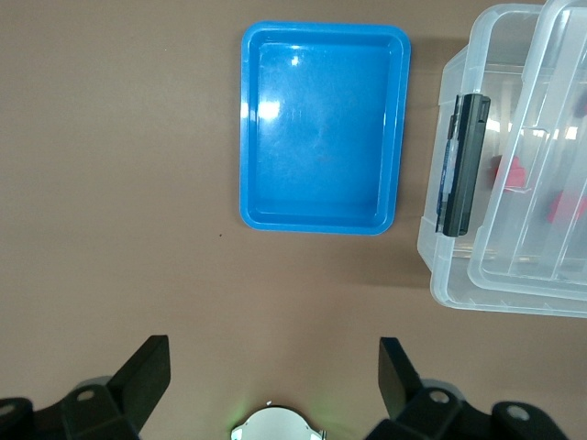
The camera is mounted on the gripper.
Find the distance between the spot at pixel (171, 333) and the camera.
It's about 69.9 cm away.

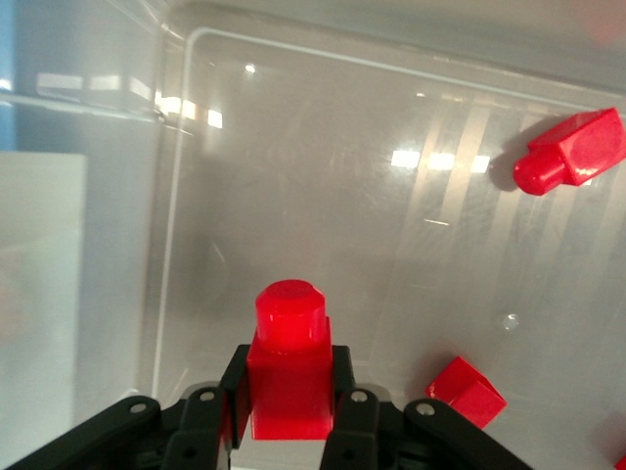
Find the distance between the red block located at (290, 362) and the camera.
It's about 13.5 cm away.

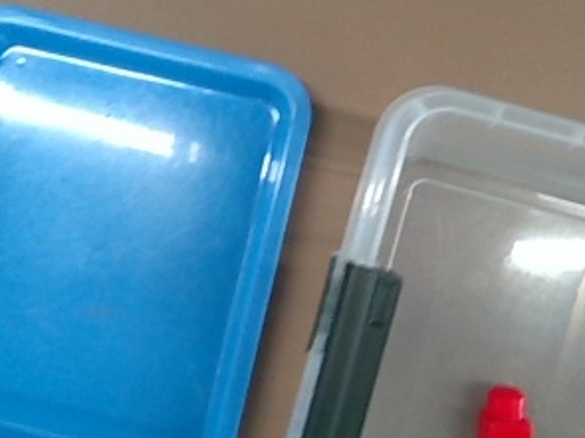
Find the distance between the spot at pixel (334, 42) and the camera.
It's about 57.5 cm away.

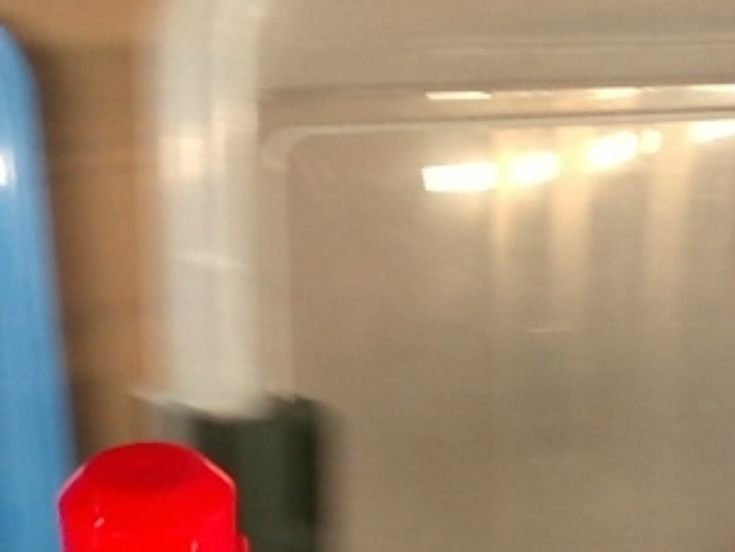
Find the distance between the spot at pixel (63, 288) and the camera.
It's about 34.7 cm away.

